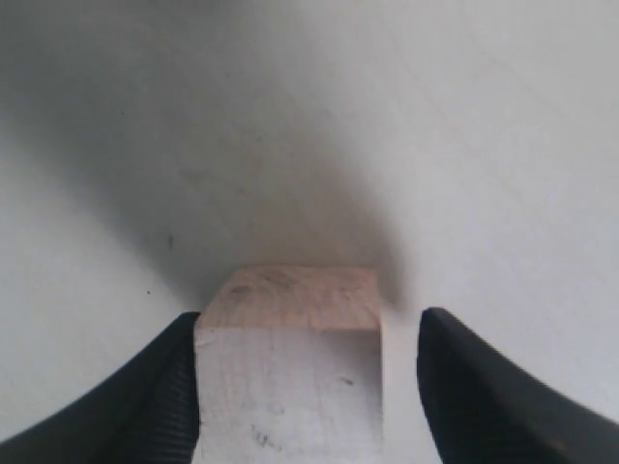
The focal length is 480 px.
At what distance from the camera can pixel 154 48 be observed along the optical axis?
127 mm

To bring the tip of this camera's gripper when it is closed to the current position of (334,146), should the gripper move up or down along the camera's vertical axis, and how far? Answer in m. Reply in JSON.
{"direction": "up", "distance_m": 0.052}

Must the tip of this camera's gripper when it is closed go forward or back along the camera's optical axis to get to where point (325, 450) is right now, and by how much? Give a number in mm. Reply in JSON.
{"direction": "back", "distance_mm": 19}

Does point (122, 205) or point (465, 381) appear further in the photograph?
point (122, 205)

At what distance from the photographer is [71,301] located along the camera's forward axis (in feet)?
0.479

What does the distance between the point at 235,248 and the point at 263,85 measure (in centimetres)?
4.6

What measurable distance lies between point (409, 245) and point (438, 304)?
1.9cm

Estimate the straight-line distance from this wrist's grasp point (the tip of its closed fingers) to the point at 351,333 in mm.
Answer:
28

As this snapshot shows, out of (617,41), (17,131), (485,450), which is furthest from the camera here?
(17,131)

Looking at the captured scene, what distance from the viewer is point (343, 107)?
0.408ft

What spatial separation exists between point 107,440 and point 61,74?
0.103 metres

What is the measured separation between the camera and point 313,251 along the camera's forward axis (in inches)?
5.27

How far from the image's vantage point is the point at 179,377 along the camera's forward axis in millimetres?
96

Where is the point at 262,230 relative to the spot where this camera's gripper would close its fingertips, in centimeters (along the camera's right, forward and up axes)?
(-1.4, 1.4, 2.9)

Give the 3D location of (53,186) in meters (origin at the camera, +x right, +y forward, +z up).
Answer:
(-0.073, 0.138, 0.008)

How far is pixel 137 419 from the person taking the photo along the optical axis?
0.075m

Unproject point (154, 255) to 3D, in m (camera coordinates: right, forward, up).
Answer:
(-0.045, 0.140, -0.012)

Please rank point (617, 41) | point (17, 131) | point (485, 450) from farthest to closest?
point (17, 131) > point (617, 41) > point (485, 450)

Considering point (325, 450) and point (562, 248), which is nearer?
point (325, 450)

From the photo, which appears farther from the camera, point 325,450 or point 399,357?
point 399,357

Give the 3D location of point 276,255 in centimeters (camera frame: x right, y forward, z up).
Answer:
(-0.9, 13.5, -1.2)

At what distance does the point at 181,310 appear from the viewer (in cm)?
14.3

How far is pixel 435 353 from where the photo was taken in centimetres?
10.5

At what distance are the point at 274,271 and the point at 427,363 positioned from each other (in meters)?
0.046

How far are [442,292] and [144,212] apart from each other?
0.087 meters

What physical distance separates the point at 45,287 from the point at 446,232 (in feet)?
0.391

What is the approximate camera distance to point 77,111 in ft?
0.436
